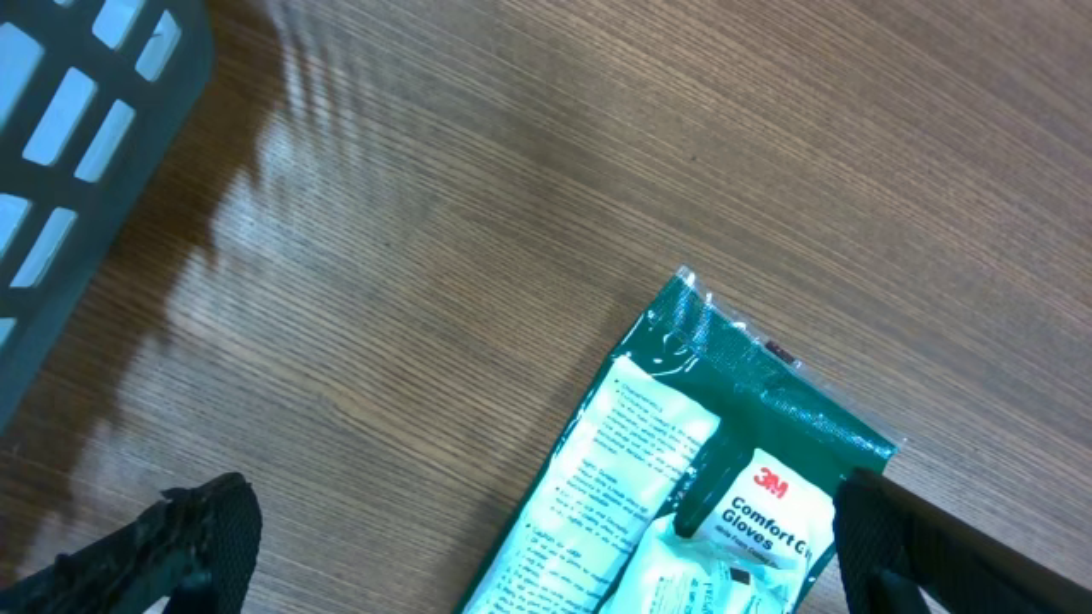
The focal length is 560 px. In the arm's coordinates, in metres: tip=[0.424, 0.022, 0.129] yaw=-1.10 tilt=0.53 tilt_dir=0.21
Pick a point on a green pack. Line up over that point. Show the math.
Green pack: at (707, 440)
Going straight down, the gripper lands at: (495, 407)
Offset right in the image ≈ 0.089 m
Offset up in the image ≈ -0.013 m
Image right, in the arm's axes = (cos(yaw), sin(yaw)) = (cos(-1.10), sin(-1.10)) = (0.454, -0.891)
Image up, in the arm's axes = (-sin(yaw), cos(yaw)) = (0.891, 0.454)
Move = offset right × image right + offset up × image up = 0.089 × (0.454, -0.891) + (-0.013) × (0.891, 0.454) = (0.029, -0.085) m
New position = tip + move = (0.424, 0.022) + (0.029, -0.085) = (0.453, -0.063) m
Distance to move = √(0.029² + (-0.085)²) = 0.090 m
Lined up to begin with (within 0.02 m)? 0.090 ≥ 0.02, so no
